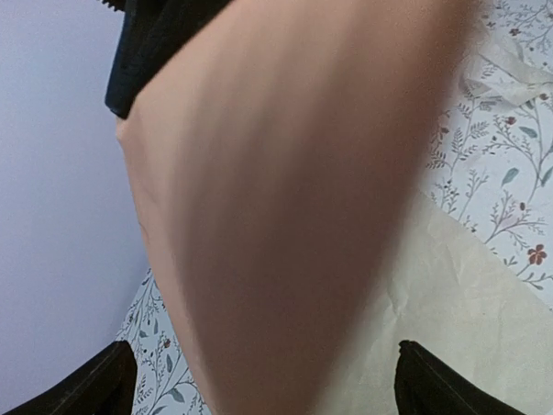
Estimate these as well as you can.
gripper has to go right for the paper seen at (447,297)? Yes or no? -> Yes.
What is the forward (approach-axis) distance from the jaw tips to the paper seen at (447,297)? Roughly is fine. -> Around 11 cm.
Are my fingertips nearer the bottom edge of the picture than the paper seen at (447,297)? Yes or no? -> Yes.
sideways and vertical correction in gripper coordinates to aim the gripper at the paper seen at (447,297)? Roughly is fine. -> Right 16 cm, down 8 cm.
